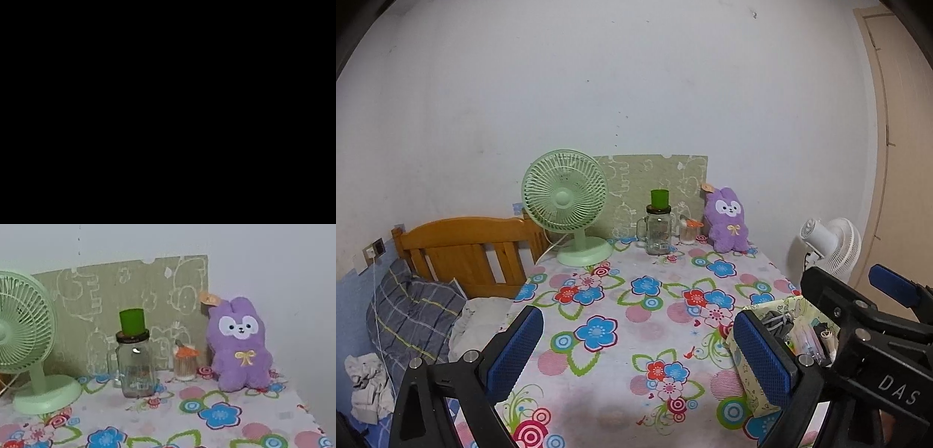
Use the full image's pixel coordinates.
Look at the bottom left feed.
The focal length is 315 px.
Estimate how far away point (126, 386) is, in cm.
67.6
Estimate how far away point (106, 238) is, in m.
0.686
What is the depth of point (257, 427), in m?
0.536
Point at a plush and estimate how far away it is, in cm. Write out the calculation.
Position in the image: (239, 344)
Edge pixels: (211, 349), (265, 340)
Size in pixels = √((265 − 211)² + (349 − 340)²) = 55 px
Real size ≈ 12.3 cm
Depth = focal length × real size ÷ size in pixels = 315 × 12.3 ÷ 55 = 70.4 cm
